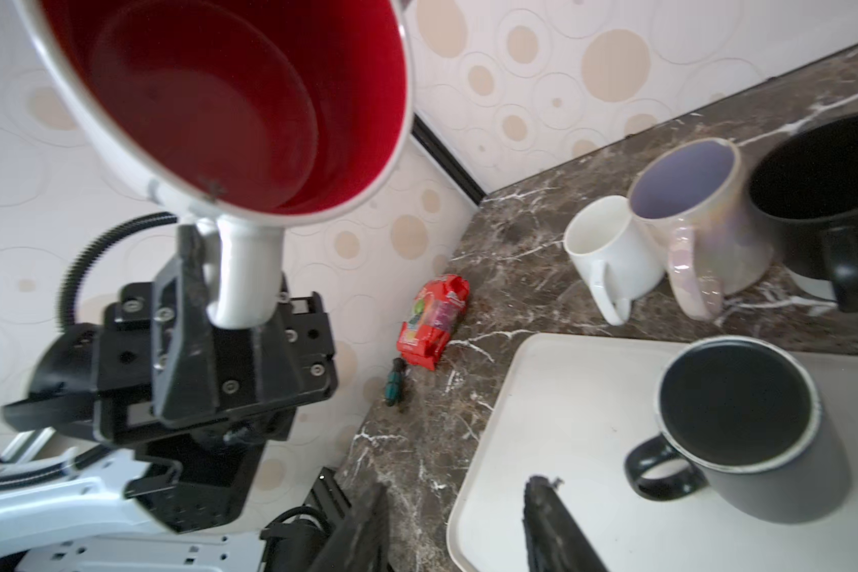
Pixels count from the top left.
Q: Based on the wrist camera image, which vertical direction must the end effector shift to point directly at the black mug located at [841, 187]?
up

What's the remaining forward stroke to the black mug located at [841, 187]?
8.0 inches

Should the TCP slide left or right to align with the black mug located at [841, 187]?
right

